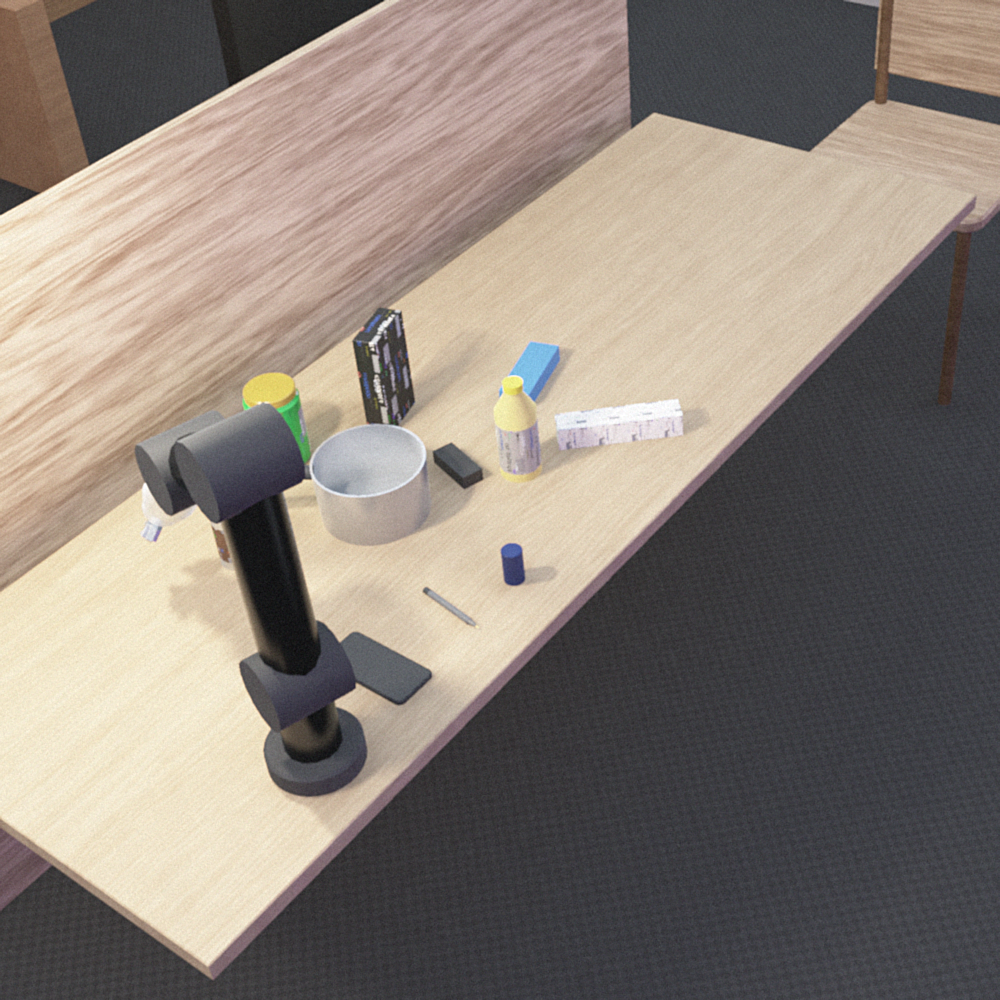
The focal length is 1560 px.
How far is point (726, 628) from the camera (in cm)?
294.9
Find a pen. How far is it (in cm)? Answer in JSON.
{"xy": [449, 607], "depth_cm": 214.2}
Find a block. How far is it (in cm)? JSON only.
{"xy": [535, 367], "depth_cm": 252.7}
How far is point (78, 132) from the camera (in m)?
4.392
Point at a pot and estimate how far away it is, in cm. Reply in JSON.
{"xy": [371, 473], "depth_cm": 238.9}
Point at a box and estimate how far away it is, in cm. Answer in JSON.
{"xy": [619, 424], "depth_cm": 238.0}
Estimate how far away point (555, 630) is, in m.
2.136
